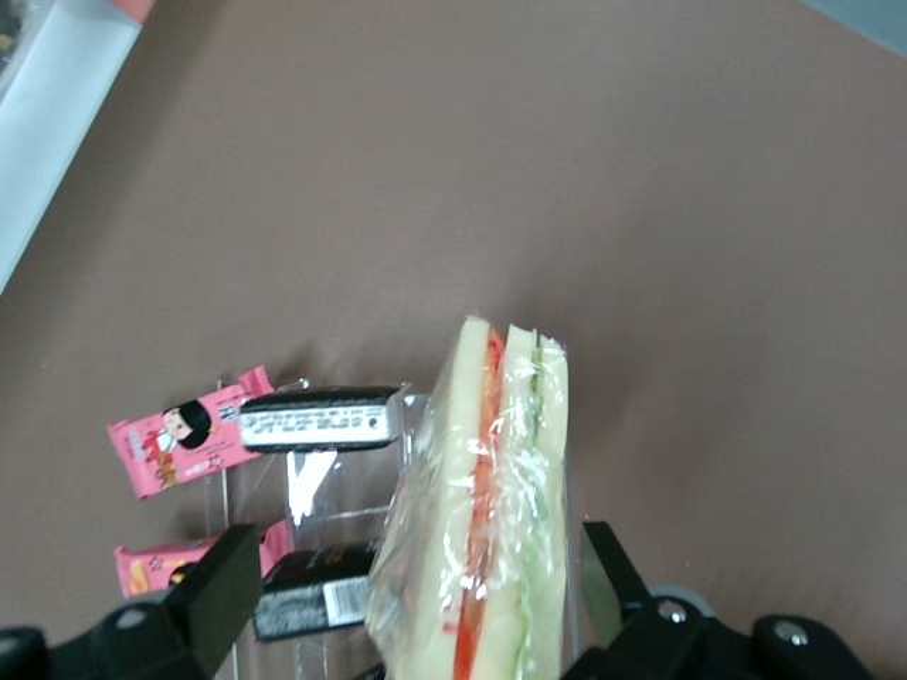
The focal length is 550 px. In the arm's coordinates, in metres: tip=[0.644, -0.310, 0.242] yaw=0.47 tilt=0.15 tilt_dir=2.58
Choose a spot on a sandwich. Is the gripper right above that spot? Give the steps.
Sandwich: pixel (482, 540)
Where the gripper would land: (435, 505)
Error right in the image ≈ 0.015 m
Error up in the image ≈ -0.010 m
Image right, in the arm's axes = (cos(yaw), sin(yaw)) = (cos(0.47), sin(0.47)) = (0.892, 0.453)
Image up, in the arm's axes = (-sin(yaw), cos(yaw)) = (-0.453, 0.892)
Move = error right × image right + error up × image up = 0.015 × (0.892, 0.453) + (-0.010) × (-0.453, 0.892) = (0.018, -0.002) m
Target = tip + move = (0.644, -0.310) + (0.018, -0.002) = (0.662, -0.312) m
Distance to move = √(0.018² + (-0.002)²) = 0.018 m
Lined up (within 0.02 m)? 0.018 < 0.02, so yes
